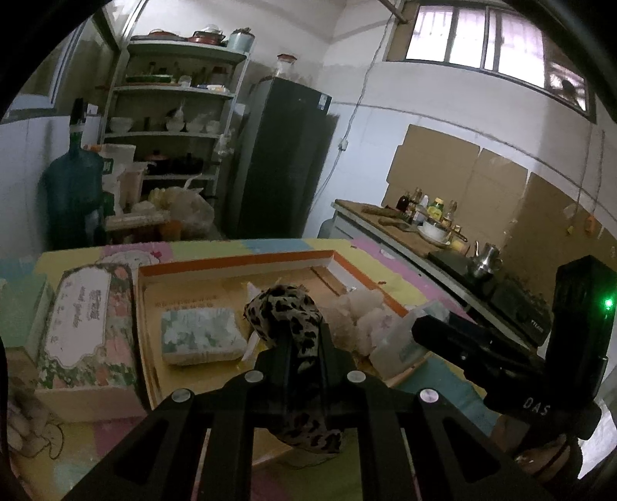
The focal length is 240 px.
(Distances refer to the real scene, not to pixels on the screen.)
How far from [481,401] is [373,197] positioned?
1662mm

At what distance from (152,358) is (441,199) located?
1.53m

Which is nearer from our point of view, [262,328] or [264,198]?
[262,328]

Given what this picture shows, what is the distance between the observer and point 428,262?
848mm

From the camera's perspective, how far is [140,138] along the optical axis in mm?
1276

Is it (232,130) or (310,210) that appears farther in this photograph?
(310,210)

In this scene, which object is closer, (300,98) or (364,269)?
(364,269)

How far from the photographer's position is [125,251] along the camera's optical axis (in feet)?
0.93

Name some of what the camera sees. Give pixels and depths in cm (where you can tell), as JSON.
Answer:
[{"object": "floral tissue box", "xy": [87, 320]}, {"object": "orange-rimmed cardboard tray", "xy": [235, 262], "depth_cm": 29.5}, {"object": "green box", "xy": [17, 308]}, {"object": "counter", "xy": [405, 231]}, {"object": "leopard-print cloth", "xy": [285, 312], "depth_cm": 11.2}, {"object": "plush toy", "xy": [19, 420]}]

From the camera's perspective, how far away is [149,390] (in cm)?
11.7

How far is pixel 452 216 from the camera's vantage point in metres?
1.20

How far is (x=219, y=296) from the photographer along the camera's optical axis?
0.870 ft

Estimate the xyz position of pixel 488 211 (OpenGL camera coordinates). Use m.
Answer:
(1.028, 0.326, -1.020)

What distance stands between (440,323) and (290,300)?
0.290 feet

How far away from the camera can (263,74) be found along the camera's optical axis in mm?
1594

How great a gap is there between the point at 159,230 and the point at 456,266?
1179 millimetres

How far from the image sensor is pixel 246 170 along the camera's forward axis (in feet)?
5.47

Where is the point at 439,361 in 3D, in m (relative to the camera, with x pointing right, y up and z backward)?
(0.178, -0.123, -0.264)
